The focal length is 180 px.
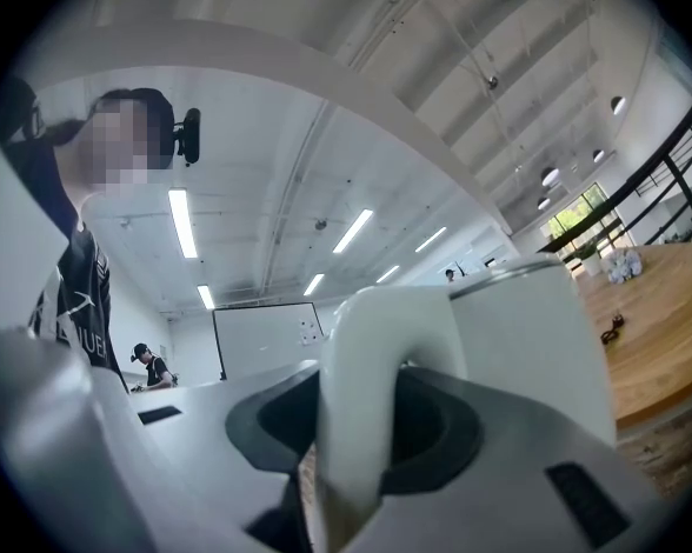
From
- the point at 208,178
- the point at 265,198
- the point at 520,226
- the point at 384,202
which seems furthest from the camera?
the point at 520,226

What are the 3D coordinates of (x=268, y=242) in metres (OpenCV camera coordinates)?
(-1.586, -0.680, 3.469)

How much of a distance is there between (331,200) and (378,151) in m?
1.278

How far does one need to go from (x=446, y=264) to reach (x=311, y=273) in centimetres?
461.5

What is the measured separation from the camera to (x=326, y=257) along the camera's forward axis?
5201 mm

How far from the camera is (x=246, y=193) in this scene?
2.373 metres

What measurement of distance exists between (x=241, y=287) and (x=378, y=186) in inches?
168.48

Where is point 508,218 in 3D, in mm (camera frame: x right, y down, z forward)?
(6352, -2282, 5134)

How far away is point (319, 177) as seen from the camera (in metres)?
2.731

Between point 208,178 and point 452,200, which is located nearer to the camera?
point 208,178

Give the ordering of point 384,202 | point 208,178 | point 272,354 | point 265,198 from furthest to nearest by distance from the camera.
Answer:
1. point 384,202
2. point 265,198
3. point 208,178
4. point 272,354

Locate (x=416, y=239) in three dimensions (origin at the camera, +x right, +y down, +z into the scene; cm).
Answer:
(256.0, -136.3, 610.5)

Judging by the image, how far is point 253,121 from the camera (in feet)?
5.098

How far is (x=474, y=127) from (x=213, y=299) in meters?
7.415

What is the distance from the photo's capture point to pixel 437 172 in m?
3.445

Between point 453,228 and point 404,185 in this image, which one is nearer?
point 404,185

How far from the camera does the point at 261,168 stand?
2.139 m

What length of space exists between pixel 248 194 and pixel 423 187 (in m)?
3.804

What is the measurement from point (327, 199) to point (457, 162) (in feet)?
7.971

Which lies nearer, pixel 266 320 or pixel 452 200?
pixel 266 320

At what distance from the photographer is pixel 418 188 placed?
383.6 cm

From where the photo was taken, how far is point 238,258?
3504 mm

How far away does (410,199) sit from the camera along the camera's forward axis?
163.21 inches
